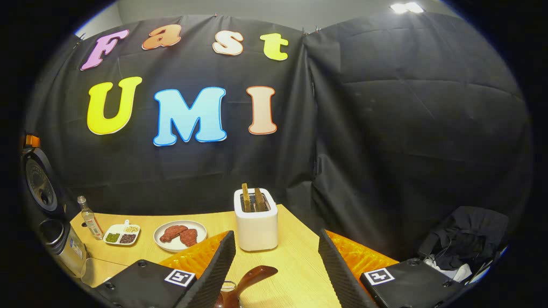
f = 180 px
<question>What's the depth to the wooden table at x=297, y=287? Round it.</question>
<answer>About 28 cm.</answer>
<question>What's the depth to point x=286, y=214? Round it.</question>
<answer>About 68 cm.</answer>
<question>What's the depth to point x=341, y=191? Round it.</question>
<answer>About 85 cm.</answer>
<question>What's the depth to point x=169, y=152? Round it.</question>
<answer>About 74 cm.</answer>
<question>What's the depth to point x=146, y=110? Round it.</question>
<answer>About 66 cm.</answer>
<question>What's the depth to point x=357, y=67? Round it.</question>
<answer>About 76 cm.</answer>
